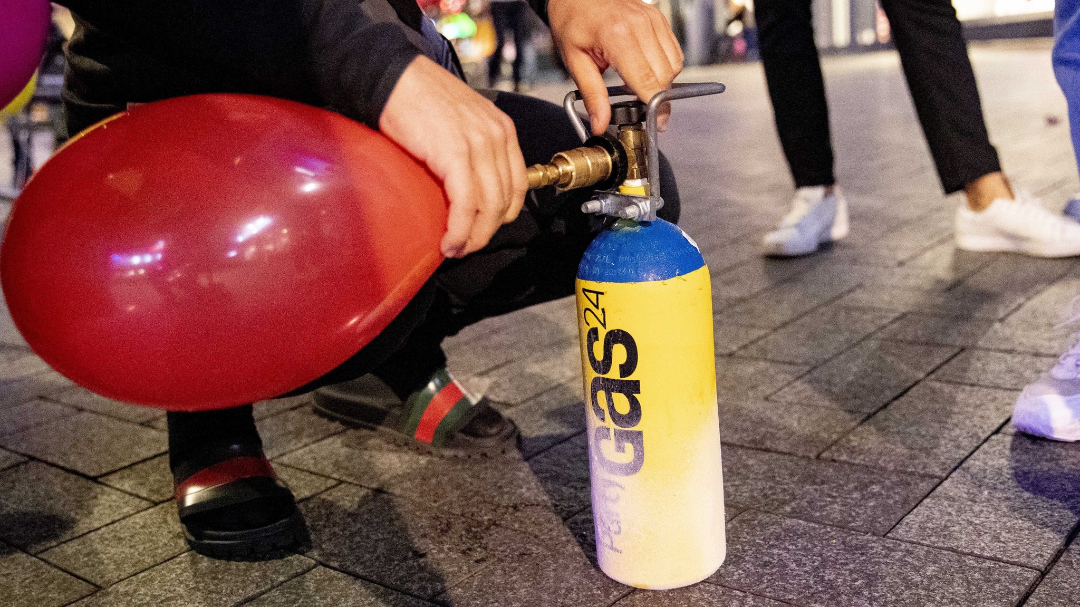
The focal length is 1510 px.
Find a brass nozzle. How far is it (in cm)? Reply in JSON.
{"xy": [572, 169], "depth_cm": 134.4}
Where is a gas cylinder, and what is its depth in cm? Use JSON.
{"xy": [645, 358], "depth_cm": 135.3}
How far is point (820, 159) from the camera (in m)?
2.729
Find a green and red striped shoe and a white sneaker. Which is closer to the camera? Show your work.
Green and red striped shoe: at (422, 416), depth ~ 178.8 cm
White sneaker: at (809, 222), depth ~ 267.7 cm
Depths: 178.8 < 267.7
Closer: green and red striped shoe
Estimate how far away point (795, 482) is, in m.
1.637
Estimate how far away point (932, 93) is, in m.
2.466
